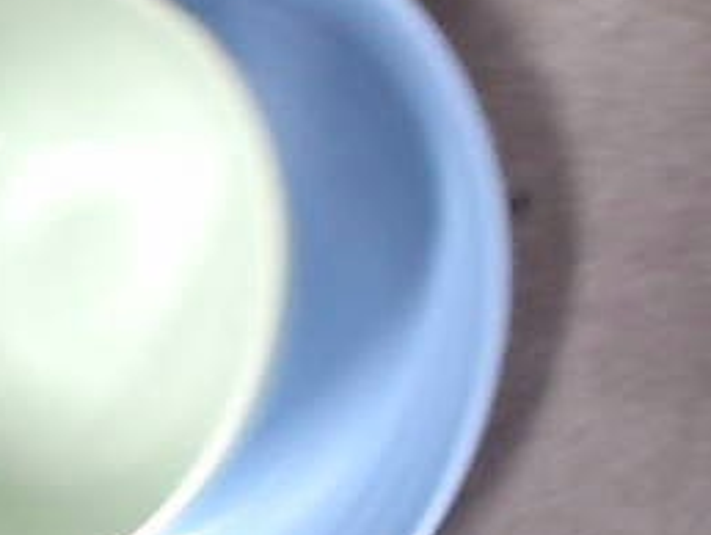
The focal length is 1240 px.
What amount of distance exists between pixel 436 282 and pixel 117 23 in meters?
0.091

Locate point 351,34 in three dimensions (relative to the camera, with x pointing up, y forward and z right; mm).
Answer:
(53, 289, -1)

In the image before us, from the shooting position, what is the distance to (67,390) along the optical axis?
30.5 centimetres

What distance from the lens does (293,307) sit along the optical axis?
0.296m

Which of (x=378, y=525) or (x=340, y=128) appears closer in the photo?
(x=378, y=525)

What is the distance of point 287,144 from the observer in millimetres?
303

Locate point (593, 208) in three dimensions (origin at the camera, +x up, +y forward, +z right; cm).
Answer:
(1.3, 28.4, 5.1)

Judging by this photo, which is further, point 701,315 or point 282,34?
point 282,34

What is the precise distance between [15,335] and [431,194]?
0.112 m

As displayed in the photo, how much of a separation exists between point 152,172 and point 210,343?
4.7 centimetres

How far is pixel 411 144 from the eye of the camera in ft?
0.936

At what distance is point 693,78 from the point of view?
28.3 cm

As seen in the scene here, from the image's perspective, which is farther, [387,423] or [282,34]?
[282,34]

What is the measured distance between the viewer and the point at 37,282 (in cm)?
31.1

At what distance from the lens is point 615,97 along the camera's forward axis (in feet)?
0.943

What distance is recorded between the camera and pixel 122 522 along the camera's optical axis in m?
0.249

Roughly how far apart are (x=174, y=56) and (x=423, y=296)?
7.7 cm

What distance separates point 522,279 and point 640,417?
3.9 cm

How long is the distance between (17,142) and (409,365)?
0.369ft

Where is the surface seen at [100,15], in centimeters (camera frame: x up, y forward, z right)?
(5.5, 27.0, -5.5)

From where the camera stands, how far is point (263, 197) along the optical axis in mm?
248
